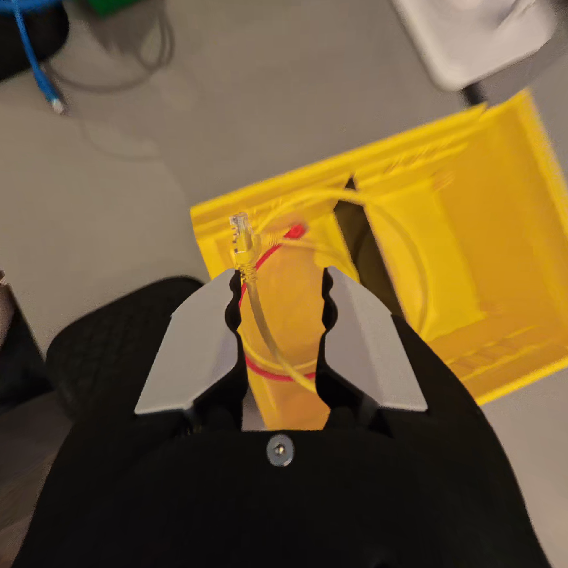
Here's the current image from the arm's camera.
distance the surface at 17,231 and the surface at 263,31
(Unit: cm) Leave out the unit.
36.8

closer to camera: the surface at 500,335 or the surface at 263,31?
surface at 500,335

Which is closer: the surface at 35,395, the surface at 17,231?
surface at 17,231

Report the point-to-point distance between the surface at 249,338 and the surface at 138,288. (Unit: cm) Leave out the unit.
14.0

